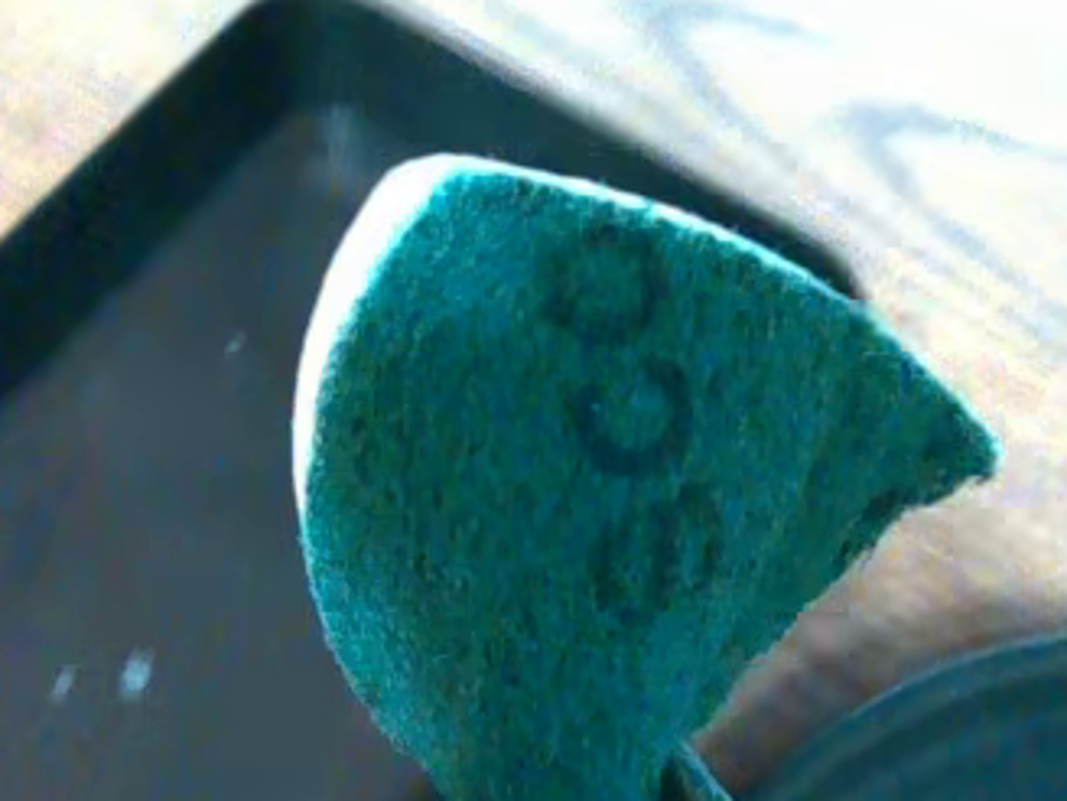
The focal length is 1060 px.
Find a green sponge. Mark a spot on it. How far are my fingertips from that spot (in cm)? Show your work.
Where the fingertips would meet: at (534, 793), depth ~ 9.5 cm
Green sponge: at (619, 434), depth ~ 7.1 cm
Forward = object depth - fingertip depth = 7.1 - 9.5 = -2.4 cm
Right of the fingertips ~ 0.6 cm
Down from the fingertips ~ -3.3 cm
Straight-line distance = sqrt(forward**2 + right**2 + down**2) = sqrt((-2.4)**2 + 0.6**2 + (-3.3)**2) = 4.1 cm
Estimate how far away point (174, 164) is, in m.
0.279
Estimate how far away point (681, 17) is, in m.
0.372
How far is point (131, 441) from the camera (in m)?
0.261
